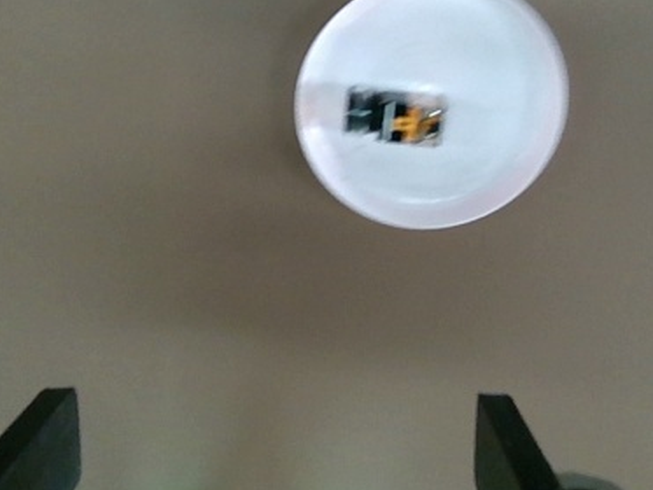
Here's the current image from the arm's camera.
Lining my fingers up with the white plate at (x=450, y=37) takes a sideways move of 9.7 cm right.
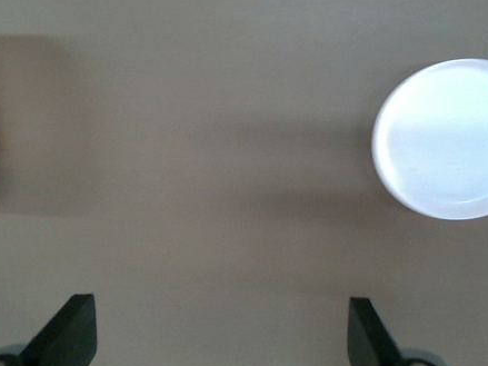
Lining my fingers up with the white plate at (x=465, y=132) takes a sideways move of 25.4 cm right.
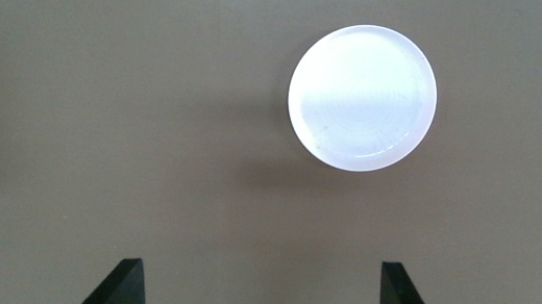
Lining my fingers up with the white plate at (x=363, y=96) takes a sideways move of 10.4 cm right.
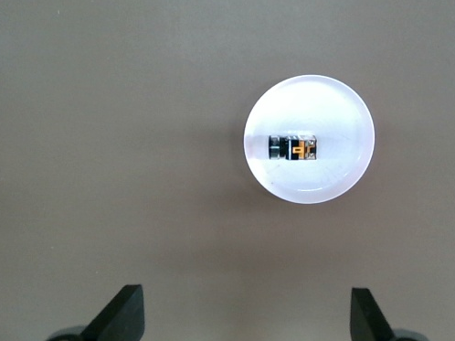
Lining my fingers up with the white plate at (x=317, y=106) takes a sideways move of 7.5 cm right.
